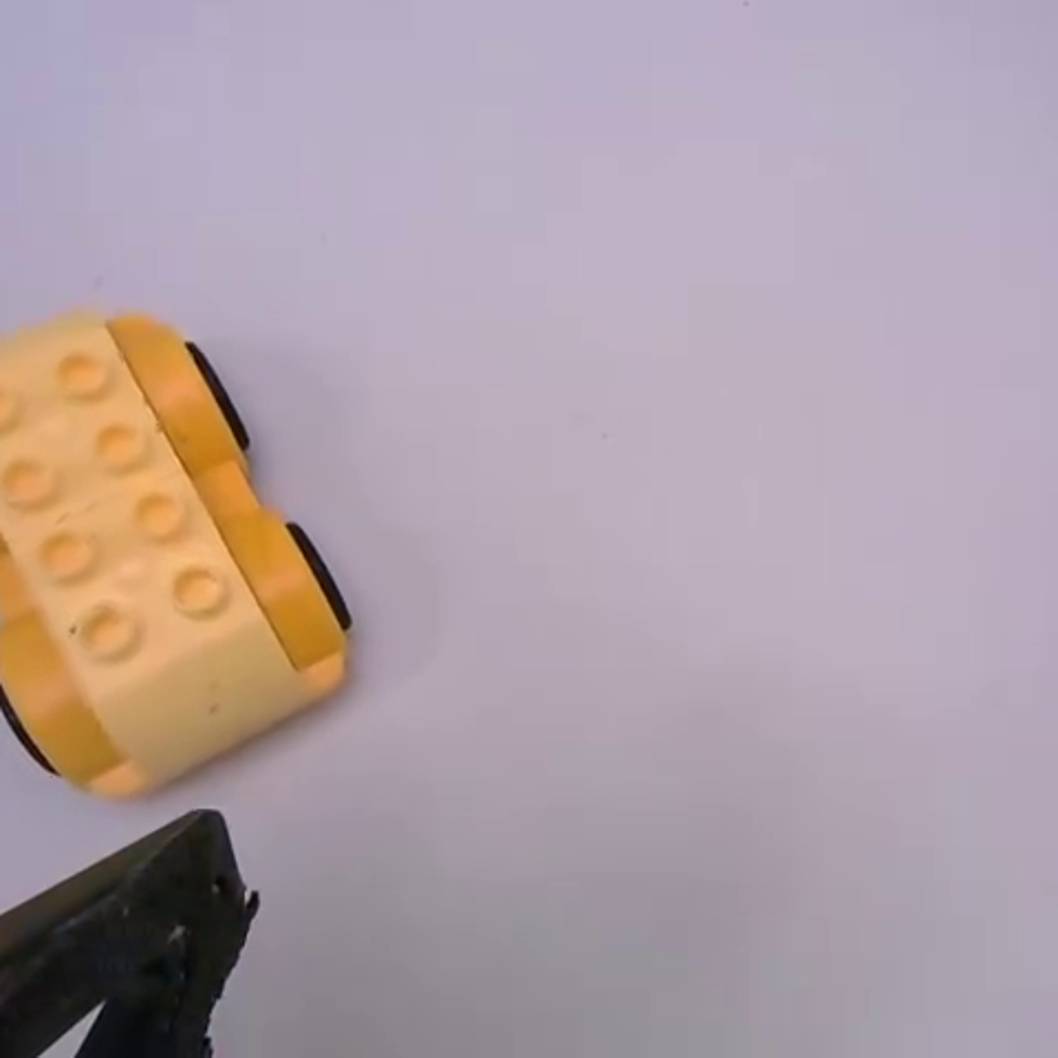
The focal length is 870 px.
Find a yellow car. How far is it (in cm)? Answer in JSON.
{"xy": [124, 549], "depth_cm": 15.5}
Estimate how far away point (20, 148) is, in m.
0.214
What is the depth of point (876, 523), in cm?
25.1
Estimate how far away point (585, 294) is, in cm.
24.6
